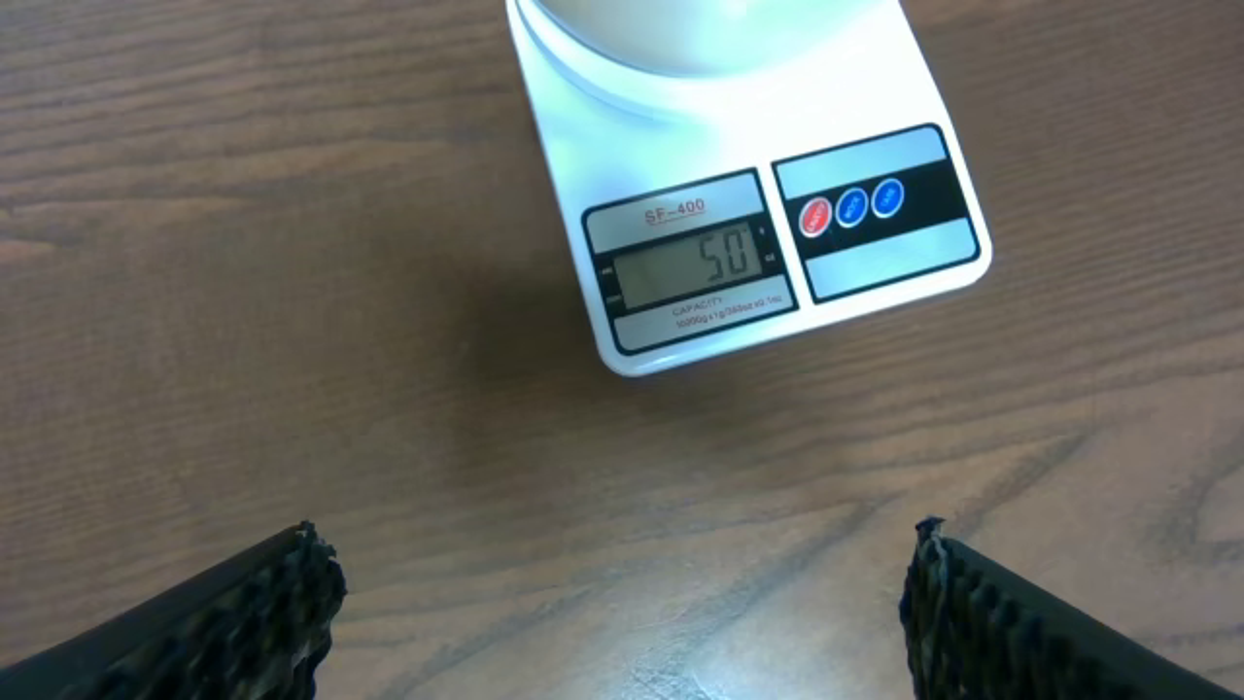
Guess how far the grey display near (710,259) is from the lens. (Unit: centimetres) 22.7
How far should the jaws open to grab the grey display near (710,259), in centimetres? 1.9
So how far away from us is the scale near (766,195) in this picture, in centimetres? 23.1
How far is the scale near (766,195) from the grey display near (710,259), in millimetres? 32
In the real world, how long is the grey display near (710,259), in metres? 0.051
